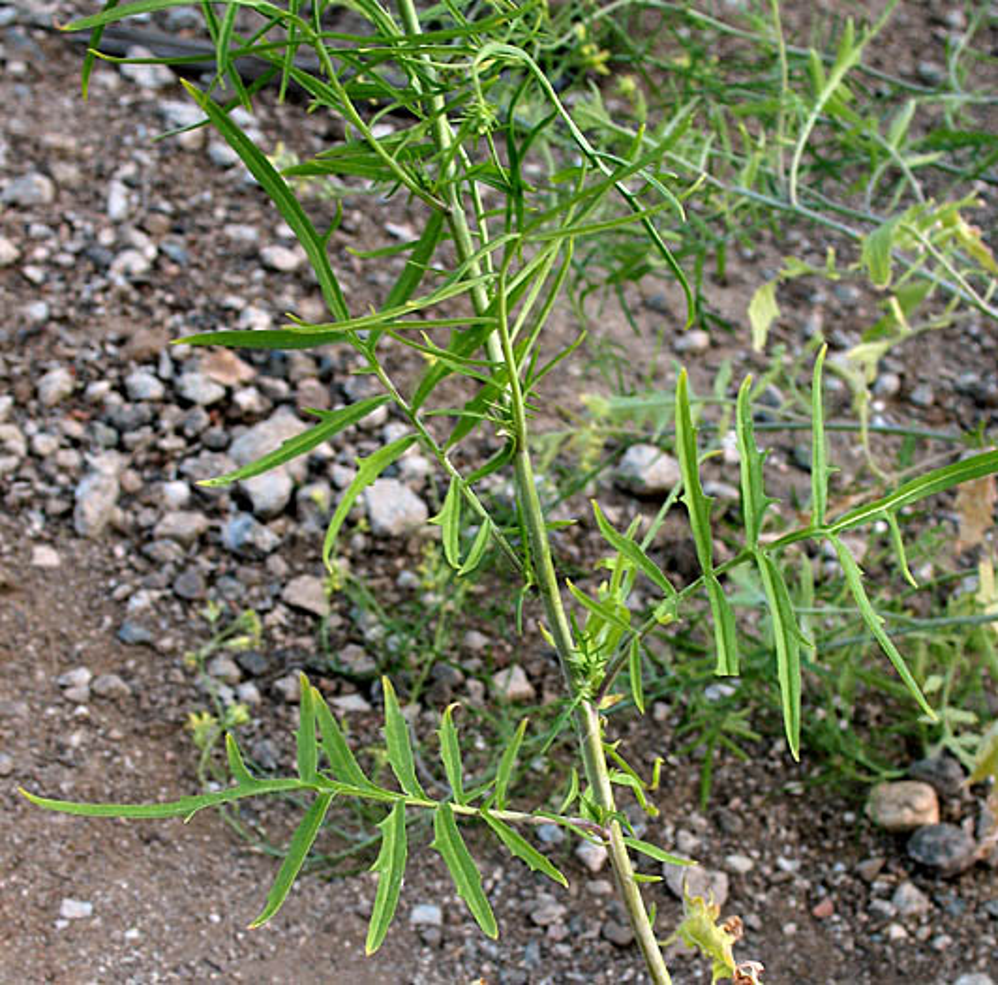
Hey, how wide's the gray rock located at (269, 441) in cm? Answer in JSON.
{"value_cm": 3.8}
